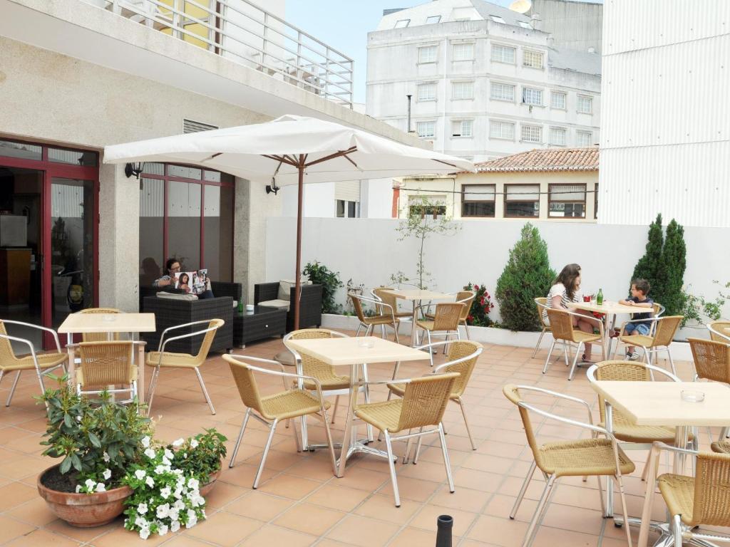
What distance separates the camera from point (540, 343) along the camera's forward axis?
1008 cm

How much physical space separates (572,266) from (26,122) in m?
6.84

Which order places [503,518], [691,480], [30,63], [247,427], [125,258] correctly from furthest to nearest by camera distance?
[125,258]
[30,63]
[247,427]
[503,518]
[691,480]

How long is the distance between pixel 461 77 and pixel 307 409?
134 feet

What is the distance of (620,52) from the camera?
13.5 meters

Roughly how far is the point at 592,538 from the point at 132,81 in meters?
8.02

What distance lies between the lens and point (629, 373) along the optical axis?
454cm

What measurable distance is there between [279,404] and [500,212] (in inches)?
1041

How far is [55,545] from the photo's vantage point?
3.53m

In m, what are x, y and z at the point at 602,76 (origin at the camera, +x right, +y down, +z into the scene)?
(4.83, -4.00, 13.52)

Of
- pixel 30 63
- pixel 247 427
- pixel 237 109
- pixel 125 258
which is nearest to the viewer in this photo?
pixel 247 427

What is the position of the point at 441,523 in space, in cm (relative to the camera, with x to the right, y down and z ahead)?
(27, 89, 238)

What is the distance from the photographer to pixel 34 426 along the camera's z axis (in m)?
5.57

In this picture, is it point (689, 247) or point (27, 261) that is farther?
point (689, 247)

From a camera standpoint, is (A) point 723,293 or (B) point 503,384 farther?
(A) point 723,293

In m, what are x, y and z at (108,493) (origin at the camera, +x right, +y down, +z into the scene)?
(-1.42, 1.21, 3.67)

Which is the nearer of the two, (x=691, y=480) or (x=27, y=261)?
(x=691, y=480)

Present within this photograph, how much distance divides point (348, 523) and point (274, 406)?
3.68 ft

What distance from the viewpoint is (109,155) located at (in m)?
7.36

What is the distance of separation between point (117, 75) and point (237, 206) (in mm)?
3812

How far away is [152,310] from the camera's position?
26.8 feet

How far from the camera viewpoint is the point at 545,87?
1761 inches

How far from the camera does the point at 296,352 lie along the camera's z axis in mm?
5246
